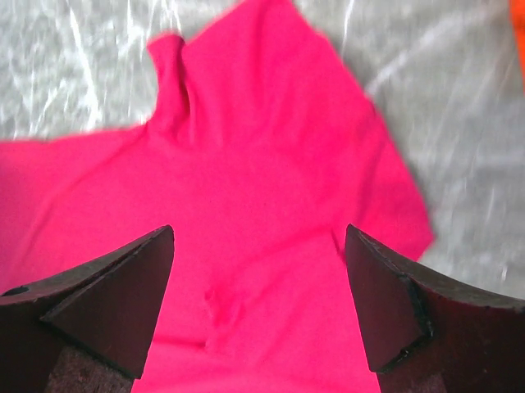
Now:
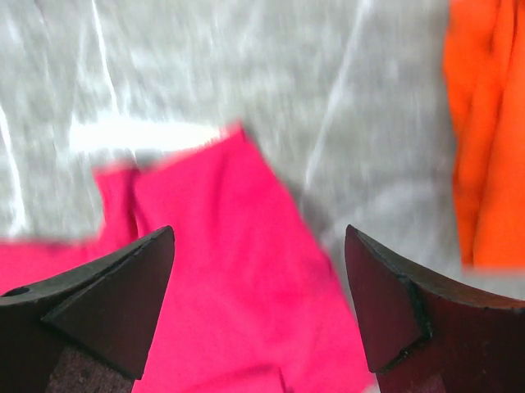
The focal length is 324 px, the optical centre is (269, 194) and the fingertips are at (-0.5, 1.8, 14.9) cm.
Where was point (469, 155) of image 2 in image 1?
out of view
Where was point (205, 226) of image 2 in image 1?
[249, 87]
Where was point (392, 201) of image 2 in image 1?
[439, 37]
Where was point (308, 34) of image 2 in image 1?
out of view
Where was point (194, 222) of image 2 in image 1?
[239, 84]
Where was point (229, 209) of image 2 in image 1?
[270, 66]
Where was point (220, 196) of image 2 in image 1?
[260, 54]
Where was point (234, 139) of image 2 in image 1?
out of view
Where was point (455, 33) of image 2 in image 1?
out of view
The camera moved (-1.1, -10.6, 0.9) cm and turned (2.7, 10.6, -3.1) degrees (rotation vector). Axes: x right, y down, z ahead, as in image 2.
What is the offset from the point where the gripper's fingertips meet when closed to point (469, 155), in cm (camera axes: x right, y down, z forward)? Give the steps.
In image 1: out of view, so can't triangulate
Depth: about 22.2 cm
Right of the camera: about 13.9 cm
Down from the camera: about -2.8 cm
From the fingertips = (right, down, depth) - fingertips = (13.9, -2.8, 22.2) - (-0.5, 1.8, 14.9) = (14.4, -4.6, 7.3) cm
Between the fingers? no
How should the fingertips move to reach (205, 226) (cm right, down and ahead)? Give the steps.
In image 1: (249, 87)
Lens distortion: small
Without the rotation = (249, 87) rotated by (-2.7, -10.6, 3.1) degrees = (194, 98)
Parallax in y = 98 - 226 = -128 px
Pixels from centre = 98 - 194 = -96 px
Depth = (focal length * move down - pixels from centre * move ahead) / parallax = (324 * (-10.6) - (-96) * 0.9) / (-128) = (-3434.4 - (-86.4)) / (-128) = -3348 / (-128) = 26.2 cm
Right of the camera = (x - centre x) * depth / focal length = (205 - 269) * 26.2 / 324 = -5.2 cm
Down from the camera = (y - centre y) * depth / focal length = (226 - 194) * 26.2 / 324 = 2.6 cm
From the fingertips = (right, down, depth) - fingertips = (-5.2, 2.6, 26.2) - (-0.5, 1.8, 14.9) = (-4.7, 0.8, 11.3) cm
Between the fingers? no
